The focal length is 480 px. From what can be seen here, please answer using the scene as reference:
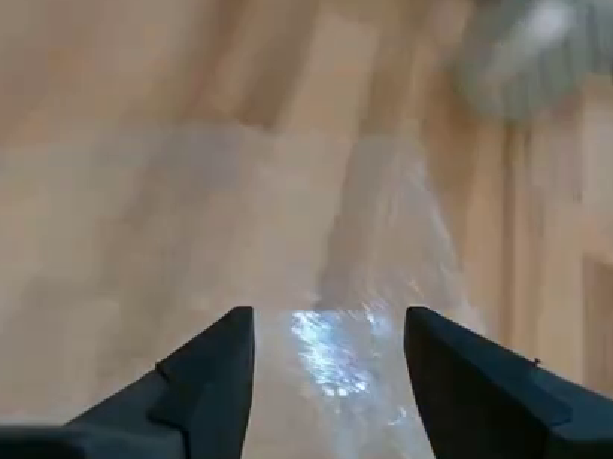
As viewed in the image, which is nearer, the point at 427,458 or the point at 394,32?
the point at 427,458

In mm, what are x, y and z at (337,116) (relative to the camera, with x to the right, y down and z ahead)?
(19, -69, 303)

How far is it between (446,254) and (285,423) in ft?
0.457

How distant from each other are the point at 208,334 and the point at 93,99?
0.687 feet

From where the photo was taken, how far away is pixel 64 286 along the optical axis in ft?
0.704

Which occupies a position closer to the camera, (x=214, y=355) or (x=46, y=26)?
(x=214, y=355)

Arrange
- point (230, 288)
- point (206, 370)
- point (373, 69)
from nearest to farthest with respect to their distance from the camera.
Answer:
point (206, 370) → point (230, 288) → point (373, 69)

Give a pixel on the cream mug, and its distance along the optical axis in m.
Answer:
[543,36], 0.305 m

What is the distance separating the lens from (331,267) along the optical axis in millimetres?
264

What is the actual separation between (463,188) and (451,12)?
0.493 feet

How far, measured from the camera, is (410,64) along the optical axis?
1.116 ft

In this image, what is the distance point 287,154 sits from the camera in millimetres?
281

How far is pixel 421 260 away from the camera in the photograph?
0.285 metres

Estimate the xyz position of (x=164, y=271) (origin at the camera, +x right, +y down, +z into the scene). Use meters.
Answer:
(-0.069, 0.021, 0.232)

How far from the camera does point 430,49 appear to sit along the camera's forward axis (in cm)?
35.3

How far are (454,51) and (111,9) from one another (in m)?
0.235

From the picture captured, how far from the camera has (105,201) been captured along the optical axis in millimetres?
235

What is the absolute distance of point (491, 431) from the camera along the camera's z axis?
7.0cm
